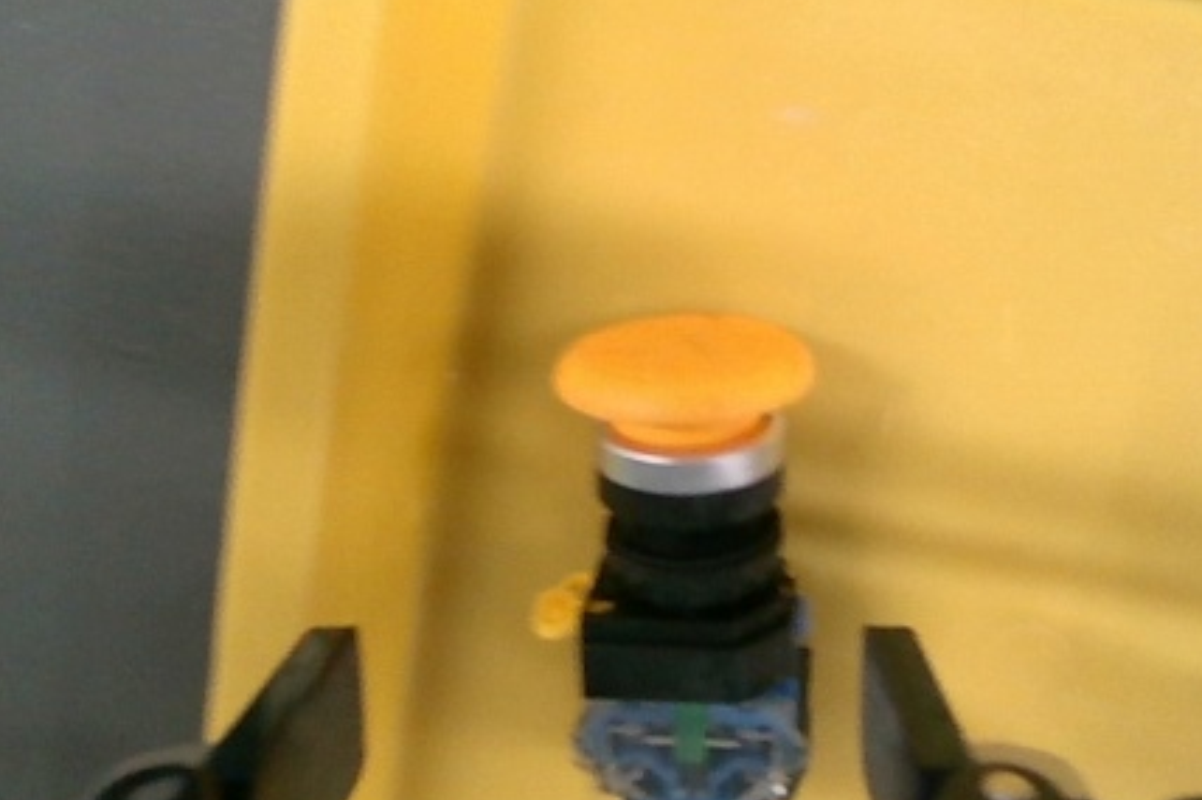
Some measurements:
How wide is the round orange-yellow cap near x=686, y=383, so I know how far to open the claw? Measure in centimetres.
Approx. 4 cm.
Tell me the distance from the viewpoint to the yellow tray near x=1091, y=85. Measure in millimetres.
Approx. 167 mm.
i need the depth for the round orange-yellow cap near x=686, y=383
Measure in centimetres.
Approx. 16 cm.
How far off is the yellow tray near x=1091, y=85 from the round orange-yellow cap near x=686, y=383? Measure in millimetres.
Approx. 78 mm.
